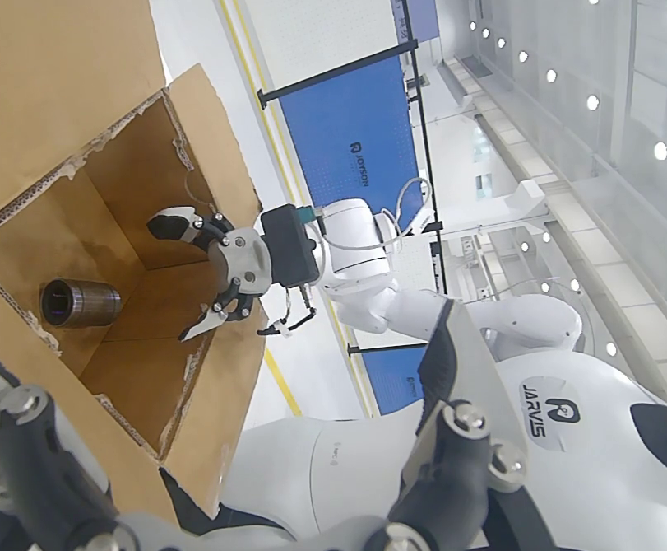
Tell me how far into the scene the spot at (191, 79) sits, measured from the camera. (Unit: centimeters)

44.9 cm

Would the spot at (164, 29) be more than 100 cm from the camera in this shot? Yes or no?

yes

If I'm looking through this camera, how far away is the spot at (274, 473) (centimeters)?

60.0 cm

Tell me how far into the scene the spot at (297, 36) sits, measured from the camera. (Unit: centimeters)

274.9 cm

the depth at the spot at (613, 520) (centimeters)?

39.5 cm

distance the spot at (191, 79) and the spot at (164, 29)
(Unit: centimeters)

183.8 cm

